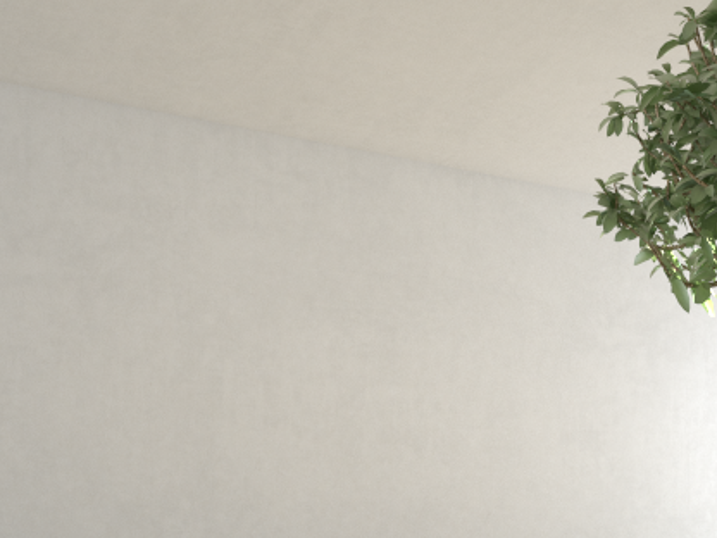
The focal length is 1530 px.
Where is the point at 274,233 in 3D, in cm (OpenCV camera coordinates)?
(-48, -20, 934)

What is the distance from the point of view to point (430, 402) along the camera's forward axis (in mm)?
9774

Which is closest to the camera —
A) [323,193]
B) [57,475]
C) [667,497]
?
[57,475]

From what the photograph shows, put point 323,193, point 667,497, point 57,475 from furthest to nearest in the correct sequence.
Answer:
point 667,497 → point 323,193 → point 57,475

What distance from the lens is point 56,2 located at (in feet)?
26.5

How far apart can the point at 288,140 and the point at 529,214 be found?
1.76 meters

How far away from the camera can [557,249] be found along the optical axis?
10328 mm

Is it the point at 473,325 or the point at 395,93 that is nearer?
the point at 395,93

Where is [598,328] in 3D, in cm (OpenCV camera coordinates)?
(163, 39, 1045)

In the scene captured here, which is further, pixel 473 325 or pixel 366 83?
pixel 473 325

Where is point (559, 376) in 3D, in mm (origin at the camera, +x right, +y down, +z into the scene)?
(1335, 710, 10264)

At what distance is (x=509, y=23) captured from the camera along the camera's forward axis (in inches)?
337

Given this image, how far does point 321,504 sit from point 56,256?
2100 mm

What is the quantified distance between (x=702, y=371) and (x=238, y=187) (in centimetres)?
372

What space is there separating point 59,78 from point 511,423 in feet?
11.4

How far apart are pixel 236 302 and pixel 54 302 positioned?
1044mm

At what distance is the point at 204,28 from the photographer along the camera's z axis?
27.5 feet

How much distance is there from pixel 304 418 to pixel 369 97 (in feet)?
6.31

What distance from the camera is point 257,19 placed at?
8.35 meters

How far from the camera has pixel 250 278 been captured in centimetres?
925

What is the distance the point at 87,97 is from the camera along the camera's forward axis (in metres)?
8.87

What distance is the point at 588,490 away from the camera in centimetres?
1032

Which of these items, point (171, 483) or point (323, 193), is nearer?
point (171, 483)
